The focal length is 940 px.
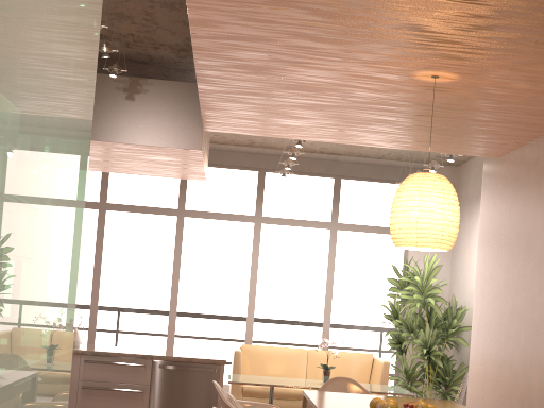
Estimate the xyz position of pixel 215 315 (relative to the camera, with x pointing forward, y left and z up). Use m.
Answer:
(12.35, 0.75, -1.47)

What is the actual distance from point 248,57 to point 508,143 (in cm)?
285

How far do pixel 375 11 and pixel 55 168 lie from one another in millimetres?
3137

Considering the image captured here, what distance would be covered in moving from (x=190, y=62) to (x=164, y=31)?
91 cm

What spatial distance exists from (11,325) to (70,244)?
47 centimetres

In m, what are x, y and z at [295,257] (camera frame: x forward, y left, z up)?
(12.48, -0.32, -0.72)

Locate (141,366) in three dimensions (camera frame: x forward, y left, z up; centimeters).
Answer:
(716, 100, -124)

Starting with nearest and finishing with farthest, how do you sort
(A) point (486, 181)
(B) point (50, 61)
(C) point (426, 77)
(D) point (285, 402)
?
(B) point (50, 61) → (C) point (426, 77) → (A) point (486, 181) → (D) point (285, 402)

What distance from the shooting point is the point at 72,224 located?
1.80m

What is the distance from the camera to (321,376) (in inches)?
436

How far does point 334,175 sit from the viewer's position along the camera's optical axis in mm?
12608

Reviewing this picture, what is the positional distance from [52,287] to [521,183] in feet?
20.7

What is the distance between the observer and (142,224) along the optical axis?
12.4 meters

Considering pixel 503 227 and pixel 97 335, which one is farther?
pixel 97 335

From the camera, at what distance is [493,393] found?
301 inches

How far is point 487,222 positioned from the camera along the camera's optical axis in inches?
330

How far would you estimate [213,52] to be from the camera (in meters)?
5.52

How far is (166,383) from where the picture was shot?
23.6 feet

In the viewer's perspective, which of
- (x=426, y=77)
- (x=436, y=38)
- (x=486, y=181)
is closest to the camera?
(x=436, y=38)

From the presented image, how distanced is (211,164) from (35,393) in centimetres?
1103

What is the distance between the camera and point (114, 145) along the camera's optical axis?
8.22 m

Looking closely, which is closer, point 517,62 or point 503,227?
point 517,62

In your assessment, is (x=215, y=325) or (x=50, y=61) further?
(x=215, y=325)
